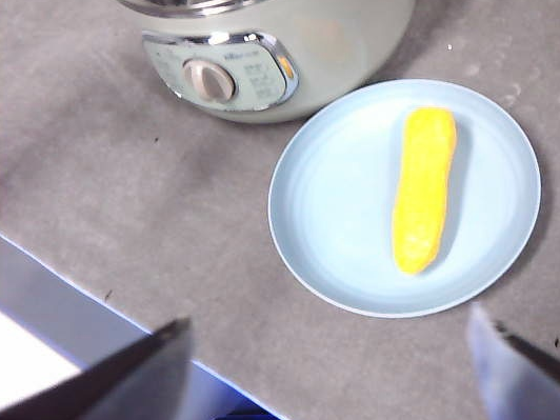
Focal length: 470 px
how much further forward from the gripper tips to the light-blue plate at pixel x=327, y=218
Answer in centimetres. Leave out the unit.
24.2
From the wrist cam's point of view, where is the sage-green steamer relative to the gripper's aim, horizontally and vertically (centimetres)? Leave out the unit. Use signs: + is right and down.
0.3, -8.1
Is the gripper pointing at the light-blue plate tightly enough, meaning within 3 centimetres?
Nope.
In gripper-forward terms, how far away is the sage-green steamer from the tips (centimetres)? Leave out the unit.
26.8
gripper to the corn: go left or go right?
right
